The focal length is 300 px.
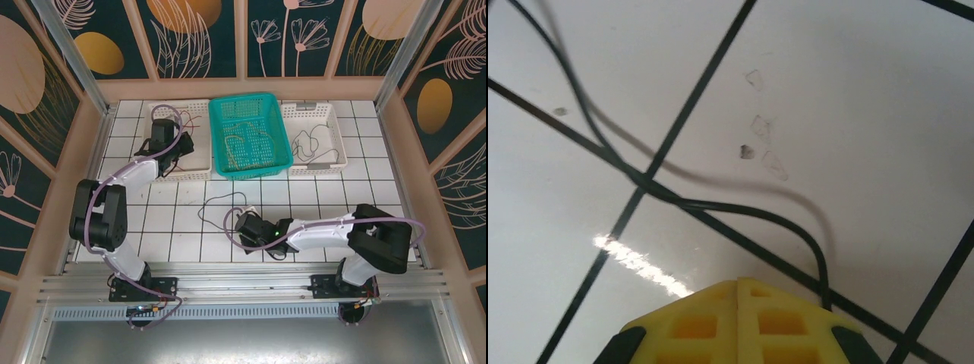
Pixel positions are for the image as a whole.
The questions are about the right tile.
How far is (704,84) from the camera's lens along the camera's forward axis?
10.7cm

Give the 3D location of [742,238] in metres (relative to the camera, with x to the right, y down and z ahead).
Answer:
(0.004, 0.018, 0.101)

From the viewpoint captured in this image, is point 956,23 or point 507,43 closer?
point 956,23

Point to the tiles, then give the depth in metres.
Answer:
[852, 99], 0.098 metres

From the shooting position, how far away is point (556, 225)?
112 millimetres

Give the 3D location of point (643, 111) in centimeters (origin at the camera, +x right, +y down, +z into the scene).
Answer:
(-3.2, -2.7, 10.9)

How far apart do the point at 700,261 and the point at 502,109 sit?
0.329 feet

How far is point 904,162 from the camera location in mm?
95

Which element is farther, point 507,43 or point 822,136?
point 507,43

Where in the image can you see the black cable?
(717, 207)

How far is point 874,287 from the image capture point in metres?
0.09

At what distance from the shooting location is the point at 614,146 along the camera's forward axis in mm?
110

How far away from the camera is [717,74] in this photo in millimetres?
106

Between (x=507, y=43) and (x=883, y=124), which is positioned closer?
(x=883, y=124)

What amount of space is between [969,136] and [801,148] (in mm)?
51

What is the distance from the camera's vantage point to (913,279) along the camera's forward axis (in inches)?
3.63

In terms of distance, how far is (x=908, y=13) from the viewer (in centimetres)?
9.7

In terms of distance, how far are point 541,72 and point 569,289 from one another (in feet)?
0.28

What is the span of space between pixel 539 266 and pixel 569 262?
1.2 centimetres
